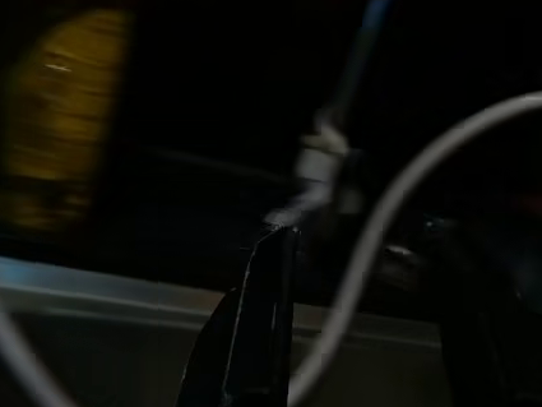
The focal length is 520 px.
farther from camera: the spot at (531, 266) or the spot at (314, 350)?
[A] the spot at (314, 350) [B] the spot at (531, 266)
B
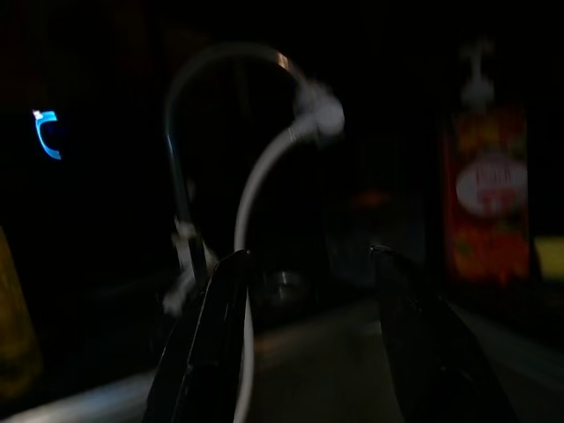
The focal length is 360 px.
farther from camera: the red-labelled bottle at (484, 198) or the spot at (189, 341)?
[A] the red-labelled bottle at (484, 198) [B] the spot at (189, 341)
A
